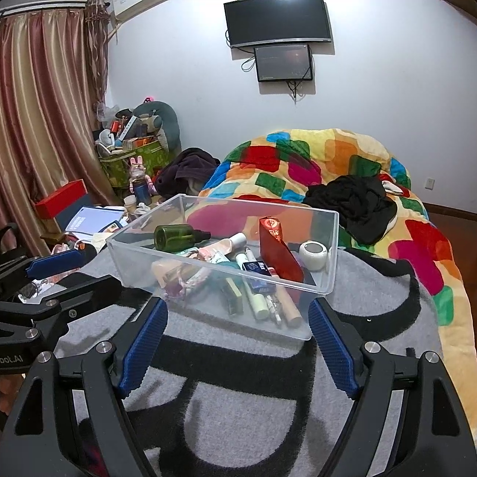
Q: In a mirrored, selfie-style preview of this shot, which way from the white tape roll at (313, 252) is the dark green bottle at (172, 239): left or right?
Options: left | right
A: right
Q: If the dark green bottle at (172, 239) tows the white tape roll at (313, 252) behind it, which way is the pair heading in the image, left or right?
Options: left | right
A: left
